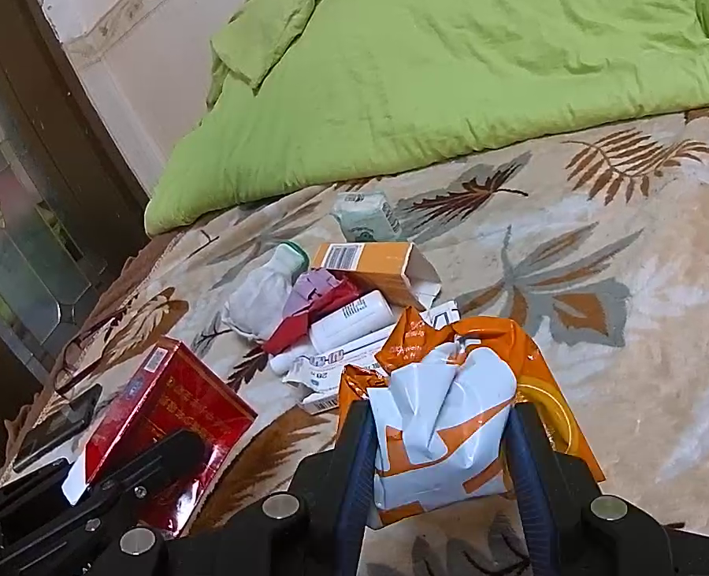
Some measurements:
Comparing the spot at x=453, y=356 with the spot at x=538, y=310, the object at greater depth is the spot at x=538, y=310.
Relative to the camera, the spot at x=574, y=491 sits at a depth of 0.076 m.
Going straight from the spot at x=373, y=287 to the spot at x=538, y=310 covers 0.119 m.
